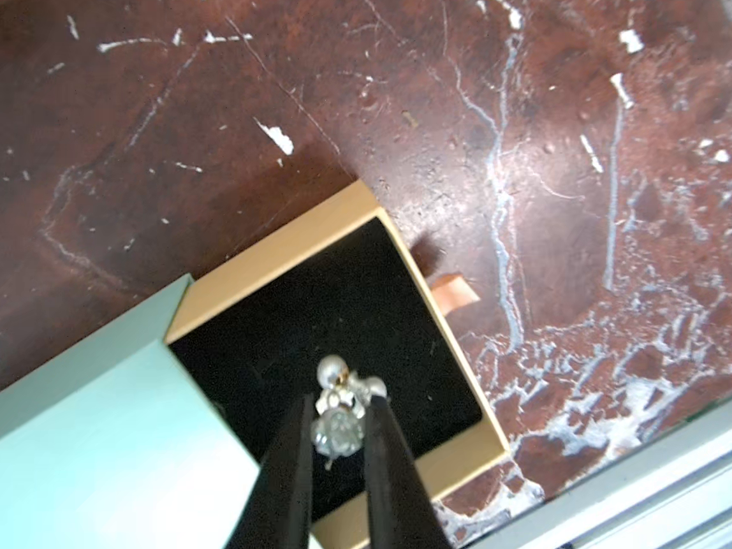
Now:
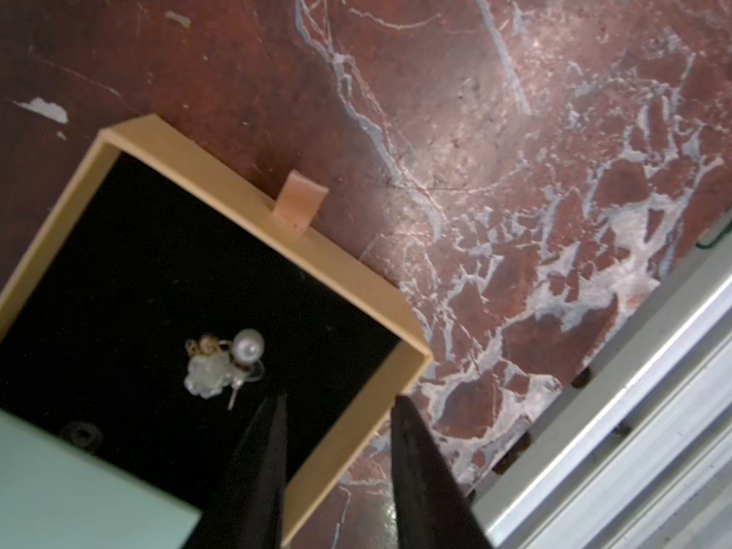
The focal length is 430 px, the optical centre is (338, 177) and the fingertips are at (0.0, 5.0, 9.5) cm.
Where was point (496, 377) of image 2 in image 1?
[502, 472]
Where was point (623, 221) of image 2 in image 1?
[635, 389]
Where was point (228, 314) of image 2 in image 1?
[361, 357]
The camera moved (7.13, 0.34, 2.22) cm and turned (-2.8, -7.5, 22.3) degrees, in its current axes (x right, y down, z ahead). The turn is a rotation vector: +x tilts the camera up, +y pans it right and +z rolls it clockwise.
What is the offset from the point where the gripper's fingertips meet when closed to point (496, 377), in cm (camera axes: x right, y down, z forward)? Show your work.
In image 1: (502, 472)
Lens distortion: small
With the camera's turn undone = (502, 472) rotated by (2.8, 7.5, -22.3) degrees = (667, 366)
Shift in x = 667 − 496 = 171 px
Pixels from centre = 667 − 338 = 329 px
Depth = (focal length × move right − pixels from centre × move ahead) ÷ shift = (430 × 7.13 − 329 × 2.22) ÷ 171 = (3065.9 − 730.38) ÷ 171 = 2335.52 ÷ 171 = 13.7 cm
Right of the camera ≈ 5.1 cm
Down from the camera ≈ 6.0 cm
Offset = (right, down, depth) − fingertips = (5.1, 6.0, 13.7) − (0.0, 5.0, 9.5) = (5.1, 1.0, 4.2) cm
Would the fingertips close on that exact spot? no
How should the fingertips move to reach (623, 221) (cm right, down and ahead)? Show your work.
In image 1: (635, 389)
Lens distortion: small
With the camera's turn undone = (635, 389) rotated by (2.8, 7.5, -22.3) degrees = (783, 236)
Shift in x = 783 − 623 = 160 px
Pixels from centre = 783 − 338 = 445 px
Depth = (focal length × move right − pixels from centre × move ahead) ÷ shift = (430 × 7.13 − 445 × 2.22) ÷ 160 = (3065.9 − 987.9) ÷ 160 = 2078 ÷ 160 = 13.0 cm
Right of the camera = (x − centre x) × depth ÷ focal length = (623 − 338) × 13.0 ÷ 430 = 8.6 cm
Down from the camera = (y − centre y) × depth ÷ focal length = (221 − 177) × 13.0 ÷ 430 = 1.3 cm
Offset = (right, down, depth) − fingertips = (8.6, 1.3, 13.0) − (0.0, 5.0, 9.5) = (8.6, -3.7, 3.5) cm
Would the fingertips close on that exact spot? no
